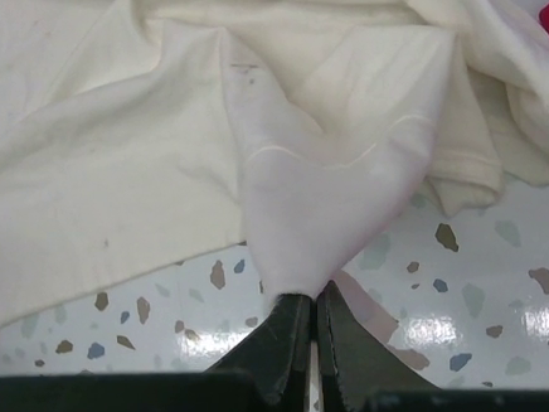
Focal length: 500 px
### Give the 3D distance separating the spot at x=125, y=14 and the spot at x=524, y=261. Report lengths in millimeters. Leave out the unit.
333

### Where along the depth axis is the spot at x=485, y=5, counting from the camera, in millimeters? Leave out the unit.
224

### I need to know: is the spot at x=16, y=353 nearer the camera than the spot at x=447, y=234 is? (yes/no)
no

### Which lies at a shorter distance from the camera: the spot at x=524, y=261 or the spot at x=125, y=14?
spot at x=524, y=261

### How far is the spot at x=30, y=270 from me, looking through this camera, in millimeters? Leave out the unit.
431

